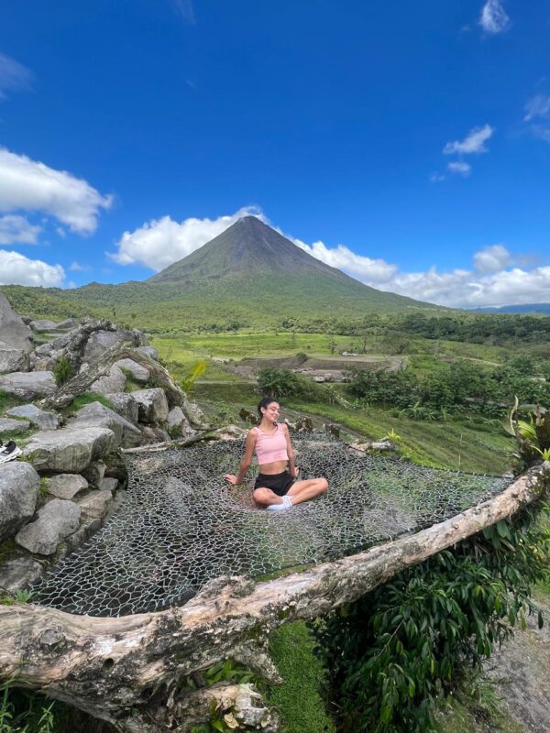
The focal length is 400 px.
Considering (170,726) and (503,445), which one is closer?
(170,726)

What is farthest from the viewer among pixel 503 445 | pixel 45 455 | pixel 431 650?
pixel 503 445

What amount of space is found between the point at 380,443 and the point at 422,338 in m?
68.8

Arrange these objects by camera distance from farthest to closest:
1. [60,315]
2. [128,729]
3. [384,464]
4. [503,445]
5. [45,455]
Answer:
[60,315] → [503,445] → [384,464] → [45,455] → [128,729]

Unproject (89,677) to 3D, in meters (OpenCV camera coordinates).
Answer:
(-1.00, 1.68, 2.18)

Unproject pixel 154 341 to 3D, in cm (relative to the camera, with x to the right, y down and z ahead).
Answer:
(-1590, -332, 5325)

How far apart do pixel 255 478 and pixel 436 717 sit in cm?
389

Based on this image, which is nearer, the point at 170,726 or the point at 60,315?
the point at 170,726

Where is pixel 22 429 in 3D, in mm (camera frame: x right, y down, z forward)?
(-2922, 727, 4672)

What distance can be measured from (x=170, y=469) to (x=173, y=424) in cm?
353

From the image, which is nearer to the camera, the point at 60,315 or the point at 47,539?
the point at 47,539

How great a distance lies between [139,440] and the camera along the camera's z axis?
6.90 m

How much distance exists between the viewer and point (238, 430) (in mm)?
7609

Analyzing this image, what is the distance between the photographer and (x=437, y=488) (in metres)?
4.48

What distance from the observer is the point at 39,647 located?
2.13 m

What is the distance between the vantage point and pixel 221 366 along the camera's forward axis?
37750 mm

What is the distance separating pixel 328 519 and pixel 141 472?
262cm

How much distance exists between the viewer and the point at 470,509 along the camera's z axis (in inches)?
147

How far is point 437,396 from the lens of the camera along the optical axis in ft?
118

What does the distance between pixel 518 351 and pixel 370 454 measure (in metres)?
71.6

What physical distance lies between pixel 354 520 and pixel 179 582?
170 cm

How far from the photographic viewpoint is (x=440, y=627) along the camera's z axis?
10.8 ft

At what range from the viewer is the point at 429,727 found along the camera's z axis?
11.7 feet
